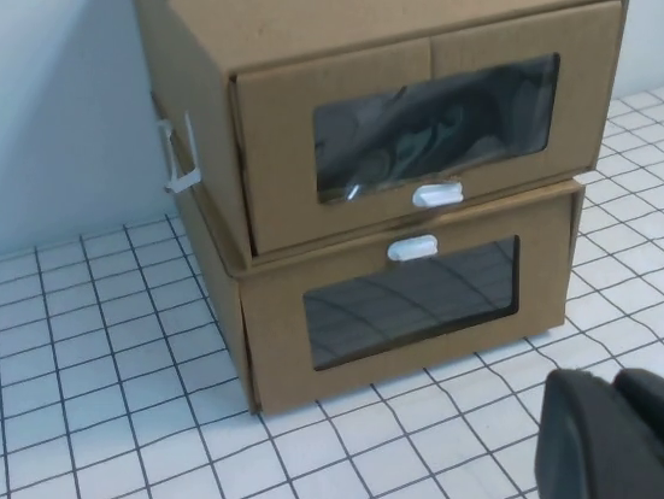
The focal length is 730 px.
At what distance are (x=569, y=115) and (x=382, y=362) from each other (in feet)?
0.74

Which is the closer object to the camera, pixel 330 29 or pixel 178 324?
pixel 330 29

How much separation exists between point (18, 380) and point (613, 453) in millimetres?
598

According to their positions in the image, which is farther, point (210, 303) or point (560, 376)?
point (210, 303)

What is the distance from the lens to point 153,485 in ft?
1.68

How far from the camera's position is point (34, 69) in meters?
0.67

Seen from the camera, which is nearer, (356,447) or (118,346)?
(356,447)

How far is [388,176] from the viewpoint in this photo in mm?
486

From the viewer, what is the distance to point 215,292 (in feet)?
2.02

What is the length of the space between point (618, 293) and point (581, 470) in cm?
61.9

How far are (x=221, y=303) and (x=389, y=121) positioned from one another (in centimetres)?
21.2

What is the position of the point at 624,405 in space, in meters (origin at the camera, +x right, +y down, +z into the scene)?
(0.040, 0.021, 0.101)

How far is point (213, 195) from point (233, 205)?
0.216 ft

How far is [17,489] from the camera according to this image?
1.684ft

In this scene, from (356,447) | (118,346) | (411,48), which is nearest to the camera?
(411,48)

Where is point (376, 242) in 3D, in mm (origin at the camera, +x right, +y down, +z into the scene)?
(31, -5, 508)

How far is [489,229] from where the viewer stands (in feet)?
1.77

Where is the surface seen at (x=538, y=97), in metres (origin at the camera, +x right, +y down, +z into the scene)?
(0.137, -0.102, 0.496)

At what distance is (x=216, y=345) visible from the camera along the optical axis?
0.63m

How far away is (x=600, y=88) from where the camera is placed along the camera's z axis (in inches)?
20.05

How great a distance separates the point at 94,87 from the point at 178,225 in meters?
0.16

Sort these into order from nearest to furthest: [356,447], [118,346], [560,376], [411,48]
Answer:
[560,376] → [411,48] → [356,447] → [118,346]

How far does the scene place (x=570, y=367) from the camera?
590 mm
